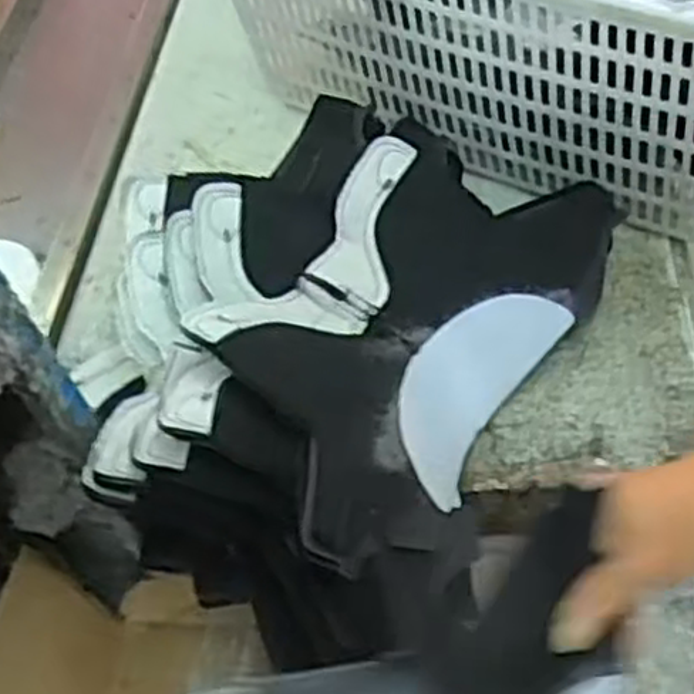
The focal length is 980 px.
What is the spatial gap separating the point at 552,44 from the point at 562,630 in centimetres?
42.2

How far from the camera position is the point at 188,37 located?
3.402 feet

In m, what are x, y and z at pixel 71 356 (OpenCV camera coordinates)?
(-0.210, 0.005, 0.810)

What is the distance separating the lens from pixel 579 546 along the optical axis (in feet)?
1.459

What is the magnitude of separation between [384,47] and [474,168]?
0.429ft

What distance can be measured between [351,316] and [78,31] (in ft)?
2.219

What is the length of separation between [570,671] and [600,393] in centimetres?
29.4

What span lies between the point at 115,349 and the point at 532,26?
383 millimetres

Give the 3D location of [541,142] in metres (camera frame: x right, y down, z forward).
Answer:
(0.156, -0.165, 0.769)

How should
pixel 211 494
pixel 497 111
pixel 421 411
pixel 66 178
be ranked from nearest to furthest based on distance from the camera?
pixel 211 494
pixel 421 411
pixel 497 111
pixel 66 178

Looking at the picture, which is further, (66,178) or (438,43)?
(66,178)

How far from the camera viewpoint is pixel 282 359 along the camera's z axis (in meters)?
0.641

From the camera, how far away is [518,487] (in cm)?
67.4

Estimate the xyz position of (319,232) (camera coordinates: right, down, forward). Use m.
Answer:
(-0.018, -0.082, 0.707)

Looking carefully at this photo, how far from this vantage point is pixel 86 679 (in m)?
0.709

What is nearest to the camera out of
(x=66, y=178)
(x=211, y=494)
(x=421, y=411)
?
(x=211, y=494)

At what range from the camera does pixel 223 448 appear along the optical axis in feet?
1.900

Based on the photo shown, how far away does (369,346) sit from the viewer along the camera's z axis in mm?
680

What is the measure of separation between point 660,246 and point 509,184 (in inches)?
5.63

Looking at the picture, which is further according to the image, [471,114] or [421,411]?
[471,114]

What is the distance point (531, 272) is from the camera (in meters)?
0.742

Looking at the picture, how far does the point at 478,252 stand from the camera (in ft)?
2.418

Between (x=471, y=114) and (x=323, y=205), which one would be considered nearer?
(x=323, y=205)
